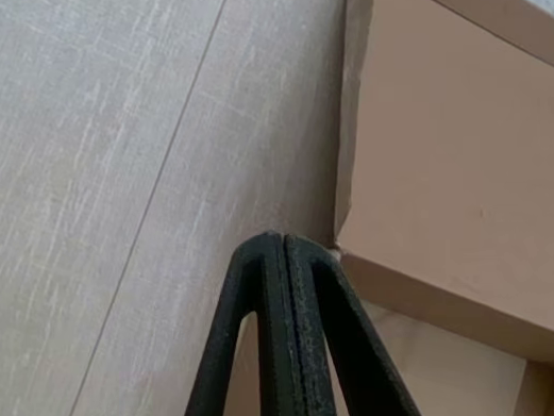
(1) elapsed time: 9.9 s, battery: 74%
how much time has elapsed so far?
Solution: 9.9 s have elapsed so far.
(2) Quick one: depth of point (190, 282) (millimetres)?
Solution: 493 millimeters from the camera.
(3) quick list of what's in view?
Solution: black gripper fingers, brown cardboard box, light grey wood-look surface
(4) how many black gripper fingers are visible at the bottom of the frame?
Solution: two
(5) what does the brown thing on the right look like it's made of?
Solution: cardboard
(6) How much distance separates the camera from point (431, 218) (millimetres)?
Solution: Point (431, 218) sits about 485 millimeters away.
